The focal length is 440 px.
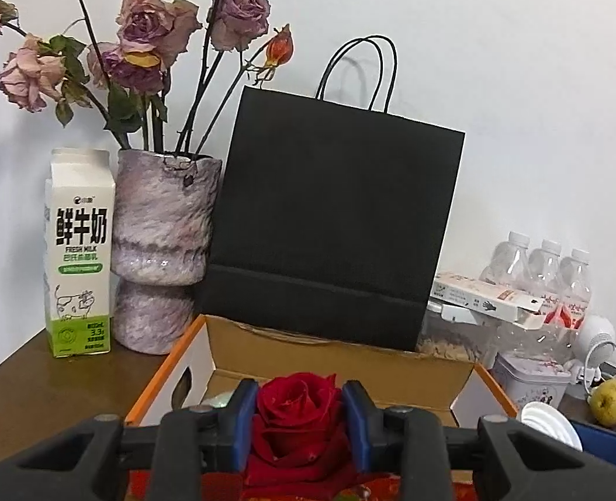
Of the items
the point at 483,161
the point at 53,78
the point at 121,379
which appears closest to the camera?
the point at 53,78

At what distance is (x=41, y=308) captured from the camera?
605 mm

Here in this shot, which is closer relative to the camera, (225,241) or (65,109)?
(65,109)

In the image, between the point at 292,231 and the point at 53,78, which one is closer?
the point at 53,78

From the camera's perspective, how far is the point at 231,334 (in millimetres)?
481

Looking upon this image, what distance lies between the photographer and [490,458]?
0.081 meters

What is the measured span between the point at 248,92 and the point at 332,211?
16.3 cm

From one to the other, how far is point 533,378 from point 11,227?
800mm

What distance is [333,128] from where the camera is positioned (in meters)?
0.466

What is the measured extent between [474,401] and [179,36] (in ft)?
1.614

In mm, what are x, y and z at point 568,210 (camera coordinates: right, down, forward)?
(412, -70, 603)

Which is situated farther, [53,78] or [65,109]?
[65,109]

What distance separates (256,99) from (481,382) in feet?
1.335

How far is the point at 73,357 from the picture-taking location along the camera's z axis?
449mm

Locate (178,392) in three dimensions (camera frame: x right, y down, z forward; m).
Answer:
(-0.116, 0.125, 0.363)

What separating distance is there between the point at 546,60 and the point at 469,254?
13.16 inches

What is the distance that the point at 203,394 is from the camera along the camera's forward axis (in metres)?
0.435

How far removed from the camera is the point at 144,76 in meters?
0.371

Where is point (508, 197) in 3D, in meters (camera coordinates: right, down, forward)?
(0.297, -0.083, 0.598)

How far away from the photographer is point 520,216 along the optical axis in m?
0.604

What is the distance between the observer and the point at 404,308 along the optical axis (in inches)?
19.56

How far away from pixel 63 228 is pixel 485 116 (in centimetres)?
56.6

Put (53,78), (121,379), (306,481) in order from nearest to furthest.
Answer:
(306,481) → (53,78) → (121,379)
